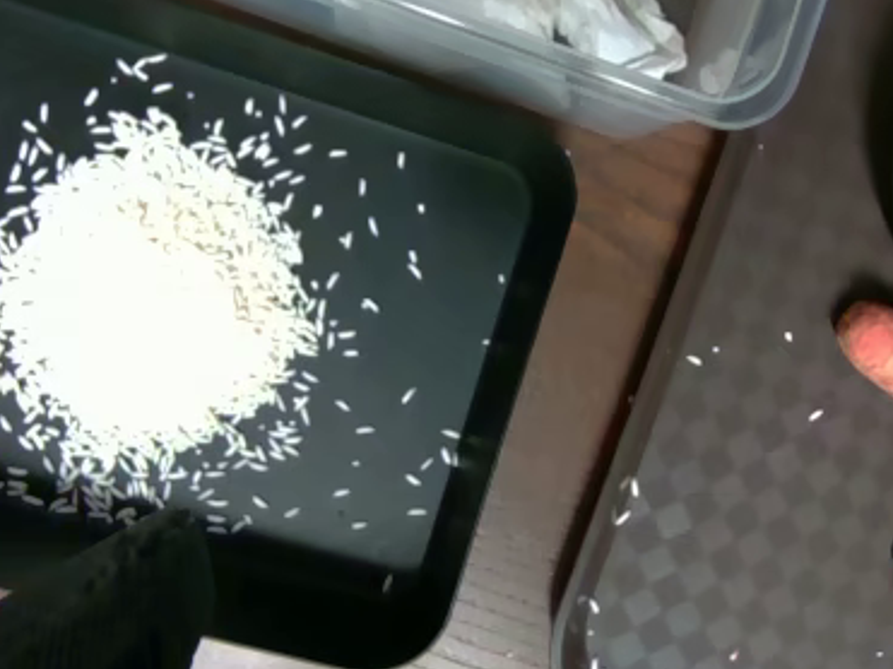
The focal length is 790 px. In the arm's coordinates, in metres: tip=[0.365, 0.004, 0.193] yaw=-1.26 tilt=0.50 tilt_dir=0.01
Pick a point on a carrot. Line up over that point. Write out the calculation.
Carrot: at (891, 352)
Spot straight below the gripper: (459, 372)
Error right in the picture: about 0.158 m
Error up in the picture: about 0.009 m
Picture right, in the arm's axes = (cos(yaw), sin(yaw)) = (cos(-1.26), sin(-1.26)) = (0.306, -0.952)
Picture up, in the arm's axes = (-sin(yaw), cos(yaw)) = (0.952, 0.306)
Move = error right * picture right + error up * picture up = 0.158 * (0.306, -0.952) + 0.009 * (0.952, 0.306) = (0.057, -0.148) m
Goal = tip + move = (0.365, 0.004) + (0.057, -0.148) = (0.422, -0.144) m
Distance to move = sqrt(0.057^2 + (-0.148)^2) = 0.159 m
Lined up already (within 0.02 m)? 0.159 >= 0.02, so no
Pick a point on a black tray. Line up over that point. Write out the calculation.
Black tray: at (15, 32)
Spot straight below the gripper: (459, 372)
Error right in the picture: about -0.155 m
Error up in the picture: about 0.119 m
Picture right, in the arm's axes = (cos(yaw), sin(yaw)) = (cos(-1.26), sin(-1.26)) = (0.306, -0.952)
Picture up, in the arm's axes = (-sin(yaw), cos(yaw)) = (0.952, 0.306)
Move = error right * picture right + error up * picture up = -0.155 * (0.306, -0.952) + 0.119 * (0.952, 0.306) = (0.066, 0.184) m
Goal = tip + move = (0.365, 0.004) + (0.066, 0.184) = (0.431, 0.188) m
Distance to move = sqrt(0.066^2 + 0.184^2) = 0.195 m
Lined up already (within 0.02 m)? 0.195 >= 0.02, so no
